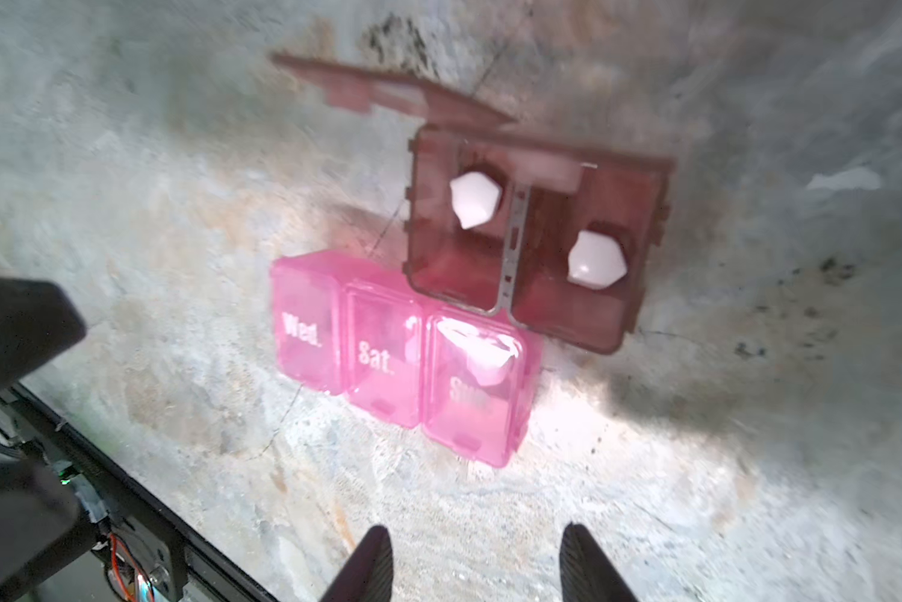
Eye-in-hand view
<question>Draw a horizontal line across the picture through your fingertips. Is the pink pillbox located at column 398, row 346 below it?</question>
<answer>No.</answer>
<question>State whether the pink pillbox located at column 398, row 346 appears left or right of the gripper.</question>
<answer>Left, that's it.</answer>
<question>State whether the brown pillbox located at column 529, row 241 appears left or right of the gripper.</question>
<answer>Right, that's it.</answer>
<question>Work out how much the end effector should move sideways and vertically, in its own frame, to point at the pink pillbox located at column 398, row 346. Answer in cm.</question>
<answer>You'd move 2.0cm to the left and 3.0cm up.</answer>
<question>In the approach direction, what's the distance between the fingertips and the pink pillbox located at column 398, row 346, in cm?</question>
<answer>3.5cm along the approach axis.</answer>
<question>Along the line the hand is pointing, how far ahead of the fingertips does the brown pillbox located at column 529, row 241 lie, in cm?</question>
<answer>Something like 3.2cm.</answer>
